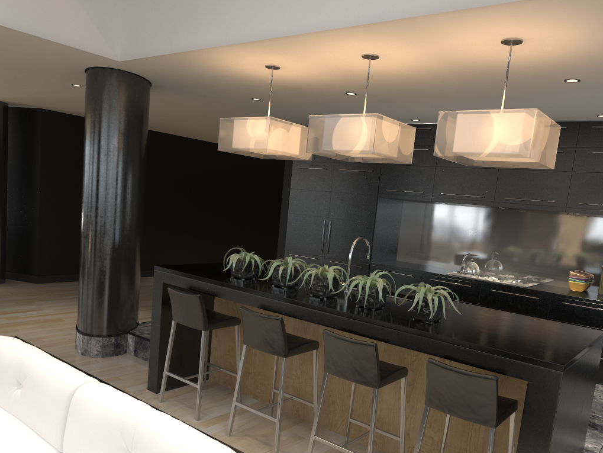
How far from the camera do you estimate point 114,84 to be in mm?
4940

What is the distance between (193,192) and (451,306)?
7.83m

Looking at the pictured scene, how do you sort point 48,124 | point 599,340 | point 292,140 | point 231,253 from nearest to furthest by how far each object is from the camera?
point 599,340 < point 292,140 < point 48,124 < point 231,253

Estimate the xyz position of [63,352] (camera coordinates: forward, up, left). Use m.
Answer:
(5.09, -1.25, 2.37)

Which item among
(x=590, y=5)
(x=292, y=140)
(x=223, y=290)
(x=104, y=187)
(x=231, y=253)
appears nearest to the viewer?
(x=590, y=5)

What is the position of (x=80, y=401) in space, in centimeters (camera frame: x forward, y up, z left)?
(224, -77, 97)

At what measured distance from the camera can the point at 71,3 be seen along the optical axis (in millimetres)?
4269

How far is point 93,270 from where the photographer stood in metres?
5.01

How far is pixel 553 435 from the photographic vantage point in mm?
2406

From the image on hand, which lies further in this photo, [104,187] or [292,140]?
[104,187]

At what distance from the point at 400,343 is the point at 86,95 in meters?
3.89

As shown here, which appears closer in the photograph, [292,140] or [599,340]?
[599,340]

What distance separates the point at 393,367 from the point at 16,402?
210 cm

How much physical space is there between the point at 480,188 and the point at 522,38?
2844 mm

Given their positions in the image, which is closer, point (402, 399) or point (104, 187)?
point (402, 399)

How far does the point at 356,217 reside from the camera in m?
6.74

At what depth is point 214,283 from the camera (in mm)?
3837

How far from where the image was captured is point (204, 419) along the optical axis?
3850 mm

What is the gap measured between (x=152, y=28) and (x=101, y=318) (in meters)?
2.67

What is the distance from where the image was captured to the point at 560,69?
3605 mm

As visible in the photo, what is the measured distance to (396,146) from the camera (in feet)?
11.8

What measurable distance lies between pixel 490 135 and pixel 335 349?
58.5 inches

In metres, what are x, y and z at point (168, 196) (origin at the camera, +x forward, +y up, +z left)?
(10.22, 0.56, 2.57)
